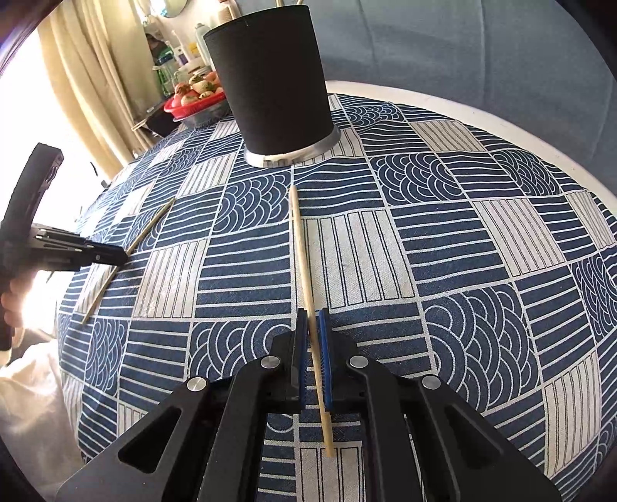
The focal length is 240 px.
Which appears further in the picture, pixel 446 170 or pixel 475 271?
pixel 446 170

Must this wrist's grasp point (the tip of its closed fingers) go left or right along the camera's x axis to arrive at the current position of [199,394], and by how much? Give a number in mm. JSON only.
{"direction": "left", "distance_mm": 34}

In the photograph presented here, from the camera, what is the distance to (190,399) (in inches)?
2.16

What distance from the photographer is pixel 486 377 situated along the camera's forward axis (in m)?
0.09

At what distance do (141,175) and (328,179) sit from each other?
374mm

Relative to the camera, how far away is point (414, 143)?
8.49 inches

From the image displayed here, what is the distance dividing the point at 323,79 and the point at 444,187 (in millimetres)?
159

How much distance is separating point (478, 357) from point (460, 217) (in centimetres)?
10.3

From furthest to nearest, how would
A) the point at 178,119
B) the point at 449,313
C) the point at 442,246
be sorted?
the point at 178,119, the point at 442,246, the point at 449,313

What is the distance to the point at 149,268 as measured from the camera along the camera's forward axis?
19.0 centimetres

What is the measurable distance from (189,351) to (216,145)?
0.986ft

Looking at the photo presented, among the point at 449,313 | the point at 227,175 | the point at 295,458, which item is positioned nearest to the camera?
the point at 295,458

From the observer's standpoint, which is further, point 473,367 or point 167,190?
point 167,190

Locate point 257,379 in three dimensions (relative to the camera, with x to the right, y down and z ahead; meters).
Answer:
(-0.016, 0.039, 0.067)

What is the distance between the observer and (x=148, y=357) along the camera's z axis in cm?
13.7

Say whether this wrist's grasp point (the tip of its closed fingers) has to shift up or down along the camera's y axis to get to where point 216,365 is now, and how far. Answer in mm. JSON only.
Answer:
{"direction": "down", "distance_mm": 30}

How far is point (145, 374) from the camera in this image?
5.06 inches

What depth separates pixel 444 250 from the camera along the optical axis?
0.14m

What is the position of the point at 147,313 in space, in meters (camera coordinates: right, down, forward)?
(-0.133, 0.047, 0.160)

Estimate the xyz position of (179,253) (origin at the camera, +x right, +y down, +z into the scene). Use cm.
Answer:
(-11.5, -0.3, 19.1)

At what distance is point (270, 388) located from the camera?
0.07 m

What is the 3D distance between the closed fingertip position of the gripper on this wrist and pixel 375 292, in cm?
4.2

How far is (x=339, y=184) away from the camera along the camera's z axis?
198mm

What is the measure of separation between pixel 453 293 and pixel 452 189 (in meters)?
0.10

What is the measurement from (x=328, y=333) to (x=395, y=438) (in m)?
0.06

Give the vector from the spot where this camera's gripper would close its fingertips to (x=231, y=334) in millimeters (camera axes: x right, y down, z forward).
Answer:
(-49, 12, 8)

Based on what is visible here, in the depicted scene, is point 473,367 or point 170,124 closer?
point 473,367
